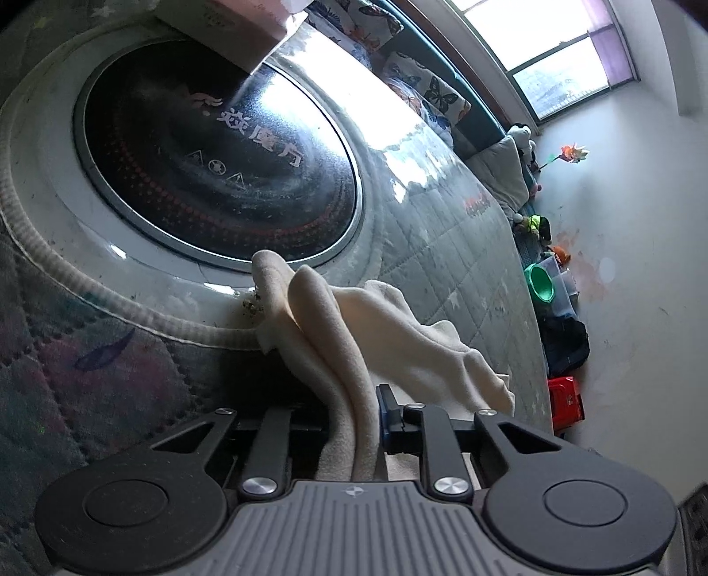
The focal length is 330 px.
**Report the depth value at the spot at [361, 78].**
Its depth is about 390 millimeters.

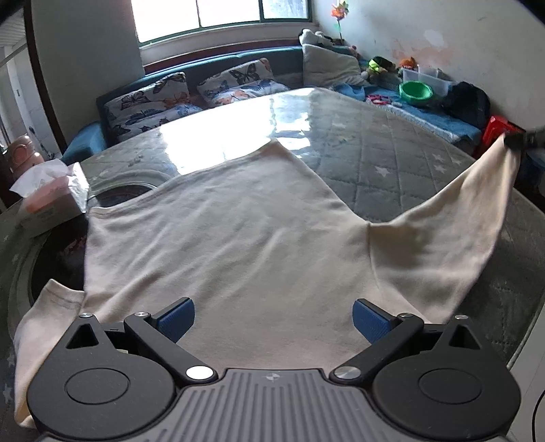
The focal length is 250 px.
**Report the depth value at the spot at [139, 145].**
Its depth is about 454 millimeters.

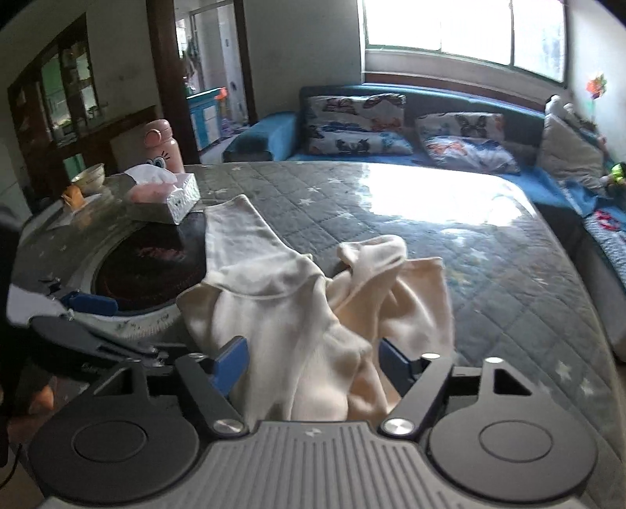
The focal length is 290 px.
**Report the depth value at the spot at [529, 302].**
Its depth is about 258 millimeters.

